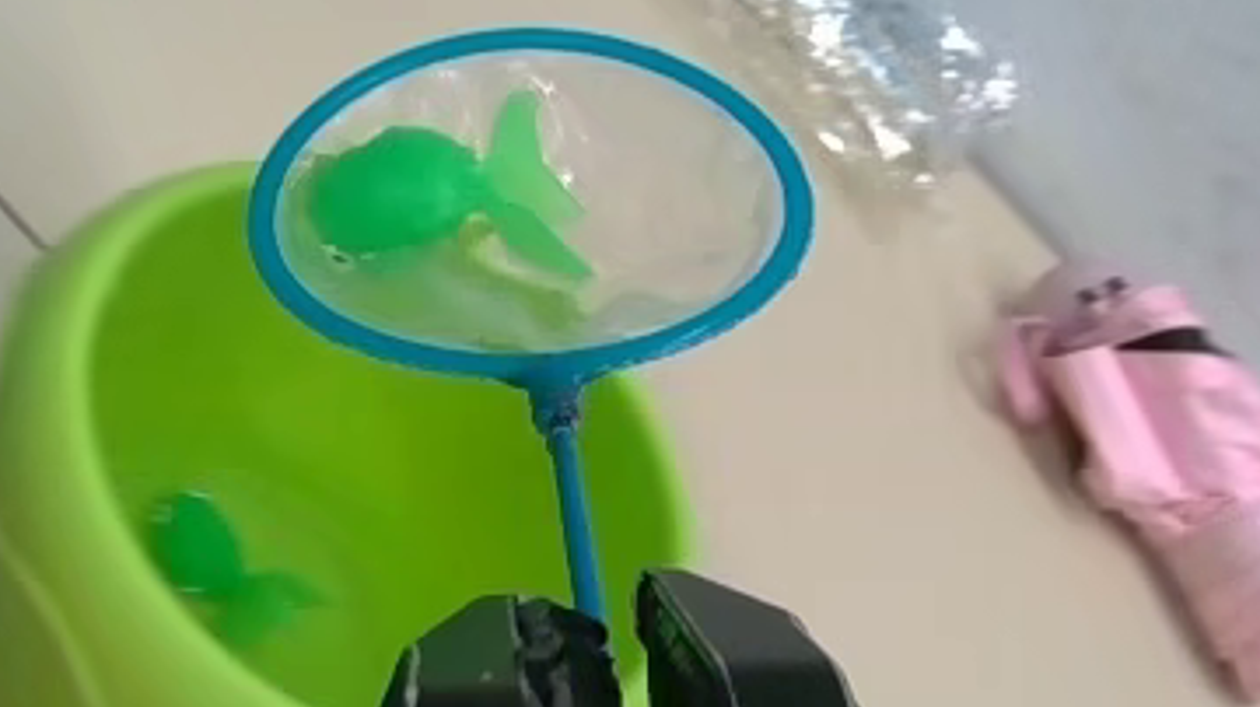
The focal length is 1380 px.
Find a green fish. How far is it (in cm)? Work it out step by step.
Position in the image: (393, 194)
Edge pixels: (333, 247), (558, 182)
Size in pixels = sqrt((558 - 333)^2 + (247 - 182)^2) = 234 px
True size ≈ 3.2 cm
Distance from the camera = focal length * true size / size in pixels = 1380 * 3.2 / 234 = 18.9 cm
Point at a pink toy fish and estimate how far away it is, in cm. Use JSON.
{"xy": [1188, 439], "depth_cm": 51.9}
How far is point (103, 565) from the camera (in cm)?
17.8
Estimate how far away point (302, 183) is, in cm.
19.2
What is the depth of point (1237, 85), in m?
0.59
